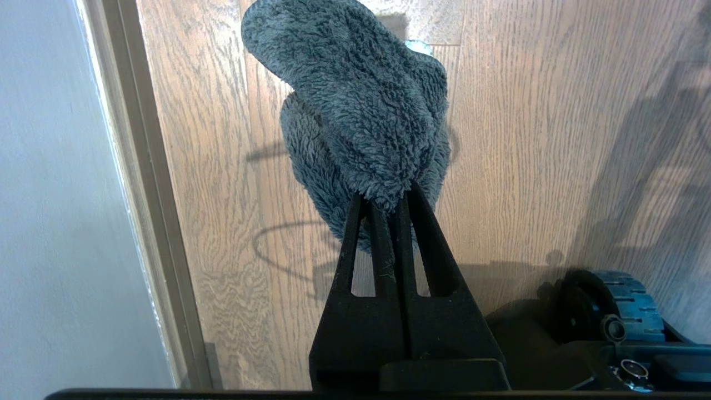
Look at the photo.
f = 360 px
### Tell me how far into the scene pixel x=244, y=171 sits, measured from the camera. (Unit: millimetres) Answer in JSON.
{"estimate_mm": 483}

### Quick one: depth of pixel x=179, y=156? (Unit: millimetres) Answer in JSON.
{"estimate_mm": 472}

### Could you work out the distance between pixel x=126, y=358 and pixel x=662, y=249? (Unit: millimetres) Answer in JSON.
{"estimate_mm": 743}

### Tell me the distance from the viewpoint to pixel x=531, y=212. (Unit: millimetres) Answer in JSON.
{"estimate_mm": 509}

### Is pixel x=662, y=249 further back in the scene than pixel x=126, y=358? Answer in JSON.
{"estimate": true}

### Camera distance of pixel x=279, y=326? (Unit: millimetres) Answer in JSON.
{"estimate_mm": 591}

